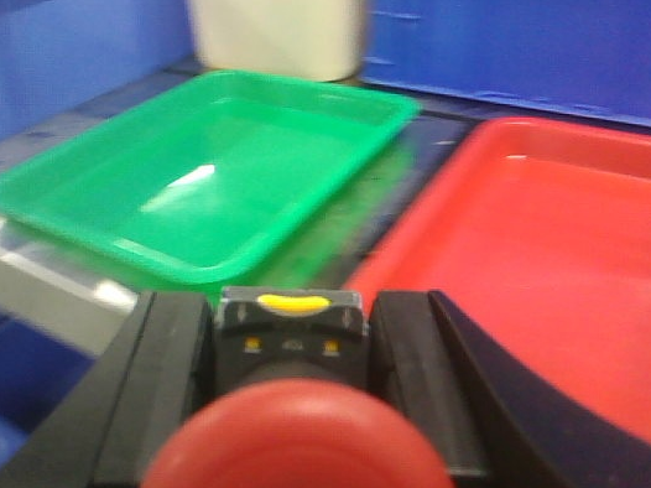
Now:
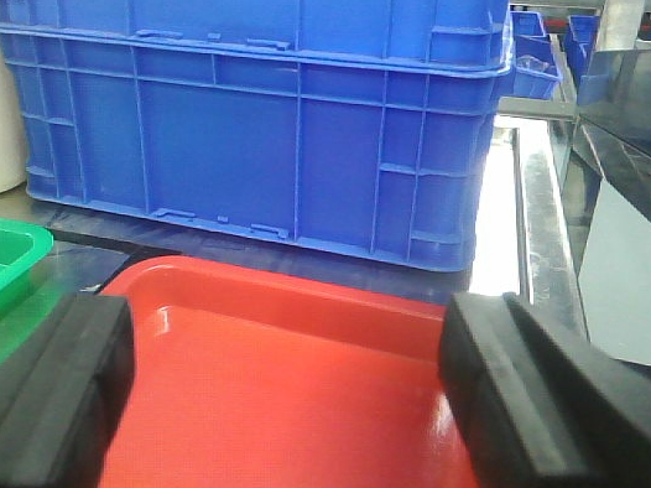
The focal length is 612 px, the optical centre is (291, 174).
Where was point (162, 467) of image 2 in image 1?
[560, 245]
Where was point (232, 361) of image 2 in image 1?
[589, 192]
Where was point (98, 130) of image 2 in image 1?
[440, 22]
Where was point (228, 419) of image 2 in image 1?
[601, 225]
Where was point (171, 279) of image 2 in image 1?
[524, 133]
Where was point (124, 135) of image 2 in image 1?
[464, 25]
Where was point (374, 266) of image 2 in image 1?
out of view
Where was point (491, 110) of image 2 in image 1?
out of view
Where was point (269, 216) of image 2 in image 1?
[593, 97]
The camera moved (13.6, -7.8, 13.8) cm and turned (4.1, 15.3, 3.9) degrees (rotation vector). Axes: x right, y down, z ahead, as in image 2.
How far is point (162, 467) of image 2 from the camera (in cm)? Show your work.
Same point in image 1: (560, 245)
Lens distortion: small
Corrected for the turn = (560, 245) rotated by (-4.1, -15.3, -3.9) degrees = (389, 271)
Parallax in x = 389 - 162 = 227 px
Pixels from centre = 389 - 291 = 98 px
Depth = (focal length * move right - pixels from centre * move ahead) / parallax = (612 * 13.6 - 98 * 13.8) / 227 = (8323.2 - 1352.4) / 227 = 6970.8 / 227 = 30.7 cm
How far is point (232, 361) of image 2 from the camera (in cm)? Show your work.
Same point in image 1: (589, 192)
Lens distortion: small
Corrected for the turn = (589, 192) rotated by (-4.1, -15.3, -3.9) degrees = (409, 219)
Parallax in x = 409 - 232 = 177 px
Pixels from centre = 409 - 291 = 118 px
Depth = (focal length * move right - pixels from centre * move ahead) / parallax = (612 * 13.6 - 118 * 13.8) / 177 = (8323.2 - 1628.4) / 177 = 6694.8 / 177 = 37.8 cm
